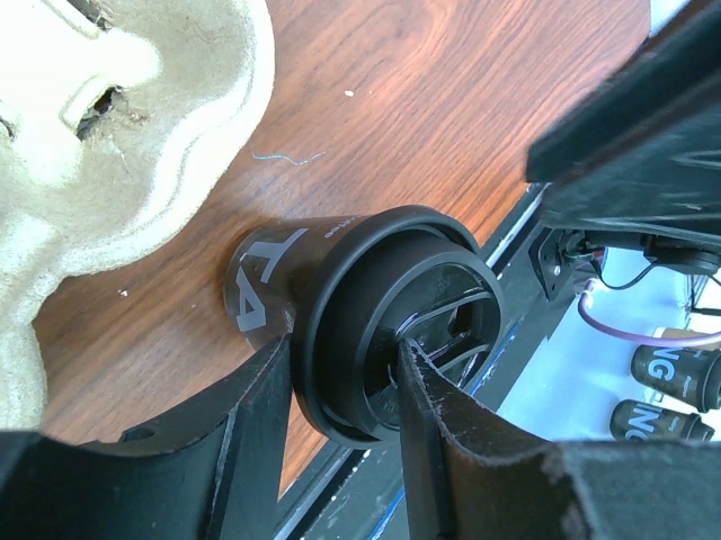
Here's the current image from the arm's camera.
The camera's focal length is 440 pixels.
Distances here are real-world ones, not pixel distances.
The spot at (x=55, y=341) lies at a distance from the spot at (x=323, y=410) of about 11.3 cm.
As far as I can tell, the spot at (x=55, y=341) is 17.0 cm from the camera.
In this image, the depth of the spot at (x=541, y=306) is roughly 42.8 cm.
